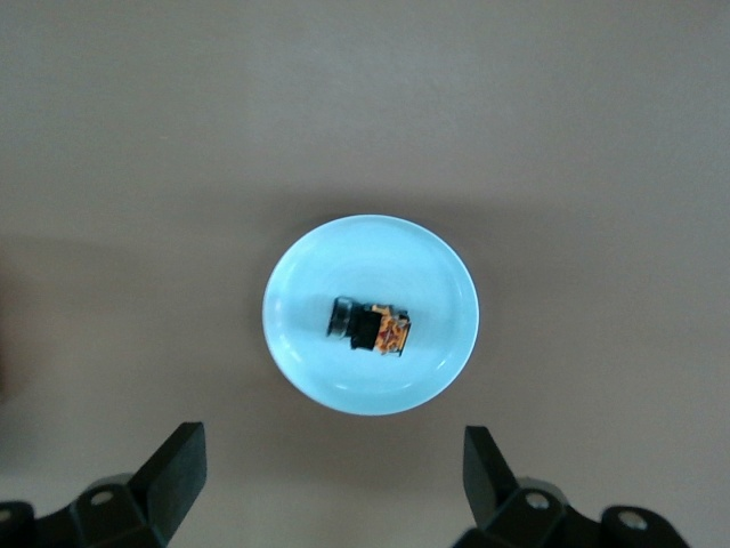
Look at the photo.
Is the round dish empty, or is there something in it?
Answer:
It isn't empty; there is one small object in it.
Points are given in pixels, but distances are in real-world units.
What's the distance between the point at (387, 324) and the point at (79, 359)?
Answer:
11.7 inches
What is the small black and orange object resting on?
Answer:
The light blue plate
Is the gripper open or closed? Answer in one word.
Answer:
Open
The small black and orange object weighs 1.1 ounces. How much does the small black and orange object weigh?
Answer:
It weighs 1.1 ounces.
